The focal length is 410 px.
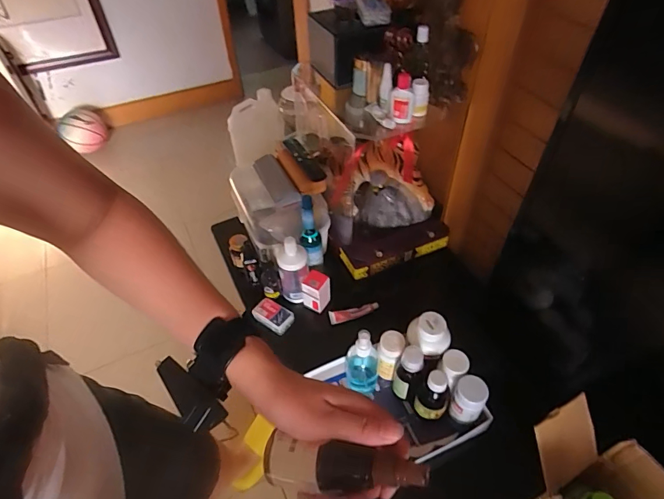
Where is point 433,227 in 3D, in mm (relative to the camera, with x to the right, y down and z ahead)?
(228, -49, 932)

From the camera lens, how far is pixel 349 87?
81.2 cm

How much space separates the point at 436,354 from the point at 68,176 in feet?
1.923

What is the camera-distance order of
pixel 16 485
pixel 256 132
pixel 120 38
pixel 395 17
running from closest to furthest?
pixel 16 485
pixel 395 17
pixel 256 132
pixel 120 38

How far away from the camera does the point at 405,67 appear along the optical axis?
2.443ft

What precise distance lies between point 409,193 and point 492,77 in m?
0.271

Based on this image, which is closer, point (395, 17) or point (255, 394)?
point (255, 394)

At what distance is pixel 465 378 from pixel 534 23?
580 mm

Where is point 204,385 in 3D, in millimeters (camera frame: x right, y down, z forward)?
(-106, 112, 341)

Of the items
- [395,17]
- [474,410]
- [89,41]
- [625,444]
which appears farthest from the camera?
[89,41]

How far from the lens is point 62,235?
350mm

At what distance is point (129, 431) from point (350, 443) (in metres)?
0.334

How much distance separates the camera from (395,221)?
917 millimetres

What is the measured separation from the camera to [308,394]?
0.309m

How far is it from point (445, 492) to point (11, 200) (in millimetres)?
793

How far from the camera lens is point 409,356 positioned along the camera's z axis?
66.7 centimetres

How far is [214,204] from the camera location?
7.972 ft

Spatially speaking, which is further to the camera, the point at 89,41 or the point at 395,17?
the point at 89,41

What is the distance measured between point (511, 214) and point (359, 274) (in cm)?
32.9

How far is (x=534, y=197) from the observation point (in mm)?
1007

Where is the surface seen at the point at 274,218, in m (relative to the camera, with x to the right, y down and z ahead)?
(-0.134, -0.073, 0.964)

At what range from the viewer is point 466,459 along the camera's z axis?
0.771 m

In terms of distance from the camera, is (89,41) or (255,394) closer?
(255,394)
